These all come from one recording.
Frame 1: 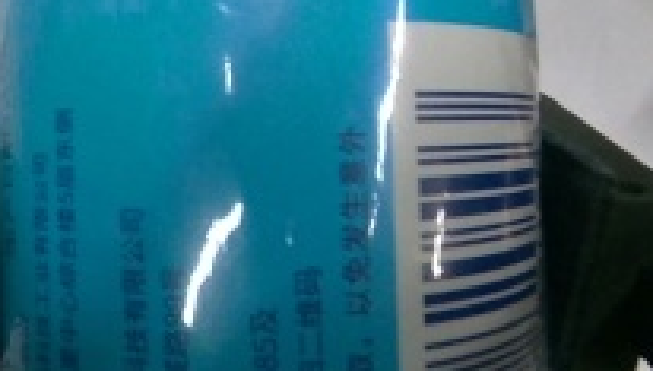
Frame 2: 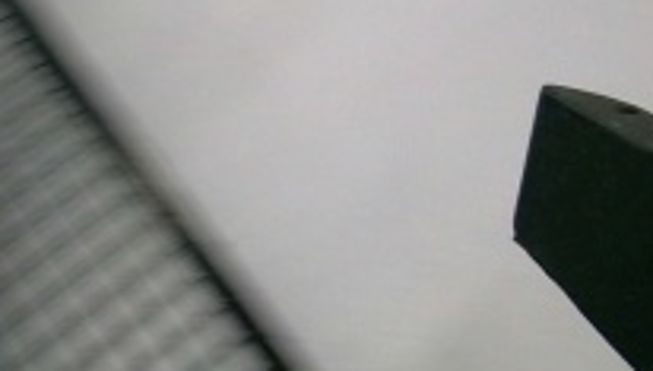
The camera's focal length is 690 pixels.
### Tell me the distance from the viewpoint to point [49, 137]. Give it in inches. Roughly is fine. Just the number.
10

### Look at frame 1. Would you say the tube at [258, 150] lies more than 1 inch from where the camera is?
Yes.

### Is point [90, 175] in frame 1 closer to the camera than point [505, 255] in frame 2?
Yes.

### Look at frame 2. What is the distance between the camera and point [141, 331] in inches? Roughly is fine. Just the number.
9

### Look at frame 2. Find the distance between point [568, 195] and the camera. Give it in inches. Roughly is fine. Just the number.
4

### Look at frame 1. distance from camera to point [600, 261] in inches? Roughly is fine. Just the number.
3

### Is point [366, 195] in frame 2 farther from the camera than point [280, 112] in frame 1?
Yes.

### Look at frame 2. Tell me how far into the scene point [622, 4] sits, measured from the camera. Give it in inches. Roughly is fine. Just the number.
11

